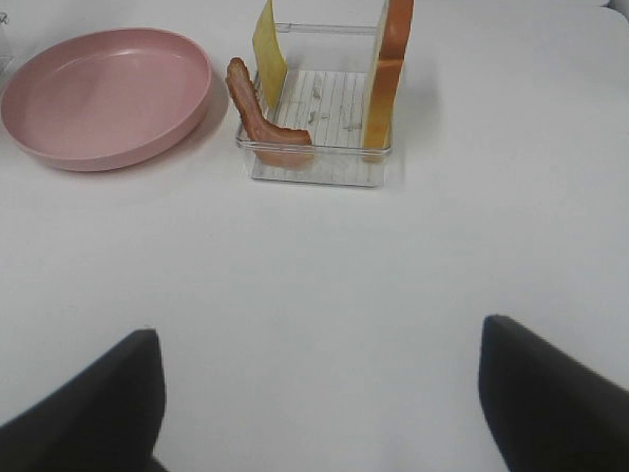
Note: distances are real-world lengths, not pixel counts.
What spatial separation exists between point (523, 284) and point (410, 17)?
0.218m

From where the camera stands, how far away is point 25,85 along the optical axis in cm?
53.6

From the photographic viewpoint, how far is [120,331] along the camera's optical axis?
38.5 cm

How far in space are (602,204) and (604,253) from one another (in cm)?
5.4

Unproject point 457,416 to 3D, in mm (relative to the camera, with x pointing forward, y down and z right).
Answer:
(342, 115, 91)

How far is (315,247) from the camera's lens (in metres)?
0.427

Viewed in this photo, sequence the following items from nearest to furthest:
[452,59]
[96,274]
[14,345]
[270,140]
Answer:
1. [14,345]
2. [96,274]
3. [270,140]
4. [452,59]

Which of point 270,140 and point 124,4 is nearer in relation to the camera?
point 270,140

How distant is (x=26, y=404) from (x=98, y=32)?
40.3cm

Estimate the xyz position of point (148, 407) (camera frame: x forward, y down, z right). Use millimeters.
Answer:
(109, 35, -34)

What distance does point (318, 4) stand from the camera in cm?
66.0

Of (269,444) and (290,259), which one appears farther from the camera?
(290,259)

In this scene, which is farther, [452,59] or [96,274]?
[452,59]

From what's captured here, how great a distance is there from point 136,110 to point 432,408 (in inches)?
15.57

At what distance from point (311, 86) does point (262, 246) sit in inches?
8.53

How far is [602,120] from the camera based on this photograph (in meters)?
0.513

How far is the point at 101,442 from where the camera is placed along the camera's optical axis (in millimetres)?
88

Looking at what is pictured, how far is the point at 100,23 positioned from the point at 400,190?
0.439m

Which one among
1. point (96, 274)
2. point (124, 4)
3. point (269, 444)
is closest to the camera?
point (269, 444)

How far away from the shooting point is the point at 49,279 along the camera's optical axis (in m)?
0.414

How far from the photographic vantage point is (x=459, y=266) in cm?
41.2

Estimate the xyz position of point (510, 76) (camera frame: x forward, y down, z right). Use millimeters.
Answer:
(560, -169, 207)

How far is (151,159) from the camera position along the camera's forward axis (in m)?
0.494
